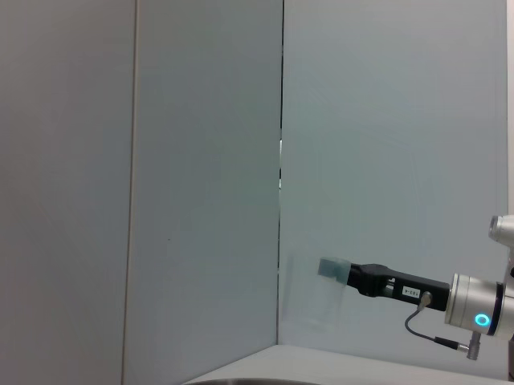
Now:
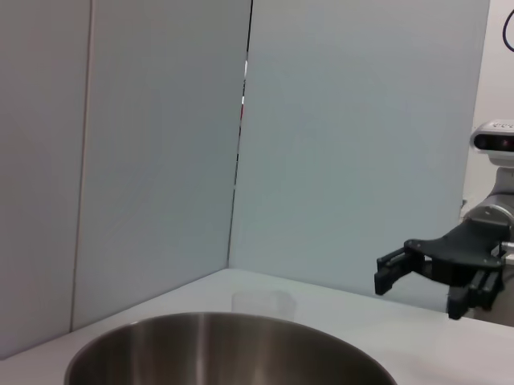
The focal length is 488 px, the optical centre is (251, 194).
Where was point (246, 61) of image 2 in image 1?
[280, 142]
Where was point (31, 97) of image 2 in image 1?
[82, 189]
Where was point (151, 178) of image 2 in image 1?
[194, 256]
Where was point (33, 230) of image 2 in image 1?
[84, 309]
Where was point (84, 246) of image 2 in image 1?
[132, 323]
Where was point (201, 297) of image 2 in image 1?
[249, 374]
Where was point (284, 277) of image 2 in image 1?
[335, 351]
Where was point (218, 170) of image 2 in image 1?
[260, 245]
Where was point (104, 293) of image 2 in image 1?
[152, 371]
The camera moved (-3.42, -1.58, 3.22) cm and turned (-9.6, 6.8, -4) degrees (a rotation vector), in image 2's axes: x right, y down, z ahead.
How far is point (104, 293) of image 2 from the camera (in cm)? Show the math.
In image 1: (152, 371)
Lens distortion: small
Without the rotation = (152, 371) rotated by (9.6, -6.8, 4) degrees = (86, 278)
Disparity in x = 86 - 104 = -18 px
Pixels from centre = 86 - 251 = -165 px
Depth = (focal length · move right - pixels from centre · move ahead) / disparity = (488 · (-3.42) - (-165) · 3.22) / (-18) = (-1668.96 - (-531.3)) / (-18) = -1137.66 / (-18) = 63.2 cm
